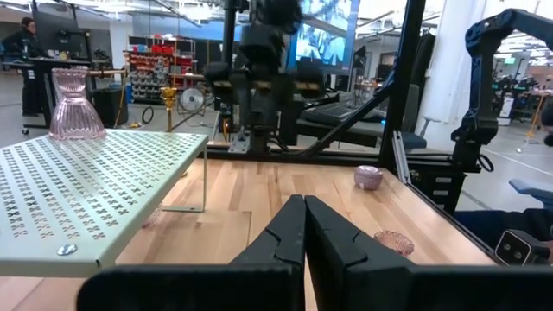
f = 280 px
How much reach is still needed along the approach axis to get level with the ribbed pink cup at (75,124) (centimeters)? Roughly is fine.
23
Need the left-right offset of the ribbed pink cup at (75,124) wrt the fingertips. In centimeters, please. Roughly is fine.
26 left
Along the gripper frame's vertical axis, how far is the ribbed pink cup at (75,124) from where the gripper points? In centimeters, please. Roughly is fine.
2 down
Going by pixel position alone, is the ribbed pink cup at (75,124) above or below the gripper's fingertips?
above
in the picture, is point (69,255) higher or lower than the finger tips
lower
